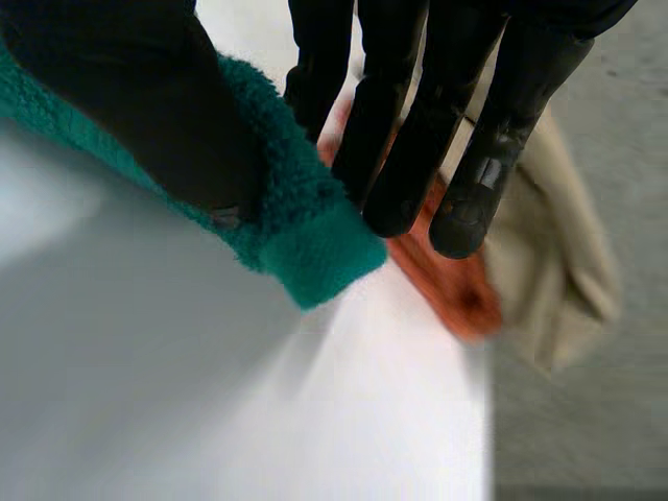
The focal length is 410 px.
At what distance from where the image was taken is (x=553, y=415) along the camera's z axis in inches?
36.45

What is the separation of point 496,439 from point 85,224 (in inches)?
44.29

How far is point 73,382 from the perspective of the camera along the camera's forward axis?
0.13 meters

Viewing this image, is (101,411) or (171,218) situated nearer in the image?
(101,411)

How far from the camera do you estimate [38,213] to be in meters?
0.15

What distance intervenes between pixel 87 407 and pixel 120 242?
0.06m

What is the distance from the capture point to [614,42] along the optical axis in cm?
54.5

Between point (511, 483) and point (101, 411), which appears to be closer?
point (101, 411)

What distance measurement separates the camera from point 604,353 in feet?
2.62

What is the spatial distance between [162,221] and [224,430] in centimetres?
9.3

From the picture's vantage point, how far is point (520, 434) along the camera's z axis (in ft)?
3.25

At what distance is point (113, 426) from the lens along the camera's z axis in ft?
0.46

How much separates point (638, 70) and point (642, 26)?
0.05 m

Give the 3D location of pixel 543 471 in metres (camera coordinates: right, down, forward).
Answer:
(0.541, 0.570, 1.035)

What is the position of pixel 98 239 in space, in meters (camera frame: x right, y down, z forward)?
(-0.090, -0.003, 0.159)

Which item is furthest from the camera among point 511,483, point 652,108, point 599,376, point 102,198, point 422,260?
point 511,483

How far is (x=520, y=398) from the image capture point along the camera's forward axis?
930mm
